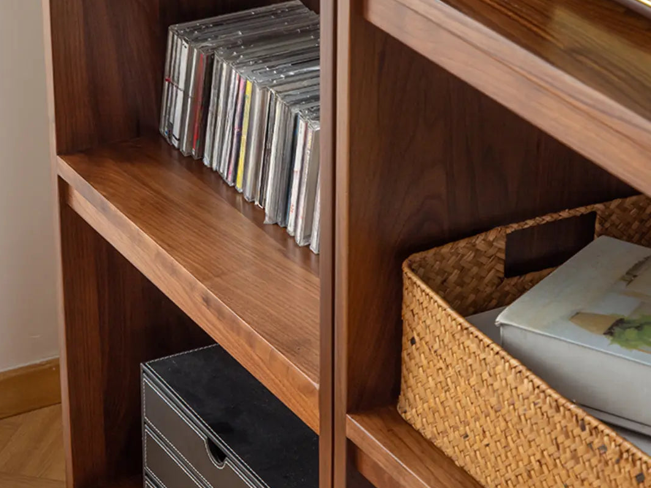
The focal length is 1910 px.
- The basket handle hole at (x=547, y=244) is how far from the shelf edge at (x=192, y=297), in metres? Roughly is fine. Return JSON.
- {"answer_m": 0.4}
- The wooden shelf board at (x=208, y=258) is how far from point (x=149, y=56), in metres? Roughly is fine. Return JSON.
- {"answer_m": 0.4}
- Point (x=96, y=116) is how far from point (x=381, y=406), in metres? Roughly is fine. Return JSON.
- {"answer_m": 0.6}
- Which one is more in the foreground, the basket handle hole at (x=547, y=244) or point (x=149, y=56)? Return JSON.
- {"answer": "basket handle hole at (x=547, y=244)"}
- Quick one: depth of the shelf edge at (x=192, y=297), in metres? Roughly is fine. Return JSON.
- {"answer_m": 1.9}
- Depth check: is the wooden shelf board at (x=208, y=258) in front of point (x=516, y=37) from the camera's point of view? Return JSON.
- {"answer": false}
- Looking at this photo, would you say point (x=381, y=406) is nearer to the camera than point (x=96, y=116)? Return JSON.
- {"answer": true}
